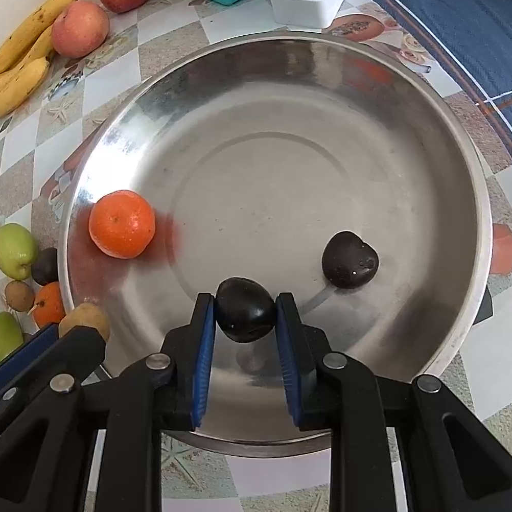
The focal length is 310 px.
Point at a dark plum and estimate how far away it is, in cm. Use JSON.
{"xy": [246, 314], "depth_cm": 11.0}
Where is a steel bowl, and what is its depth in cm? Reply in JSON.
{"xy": [422, 86], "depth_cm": 13.6}
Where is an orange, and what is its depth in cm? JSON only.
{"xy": [122, 231], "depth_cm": 16.3}
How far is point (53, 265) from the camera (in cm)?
18.6
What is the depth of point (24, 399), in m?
0.072
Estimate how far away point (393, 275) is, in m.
0.142
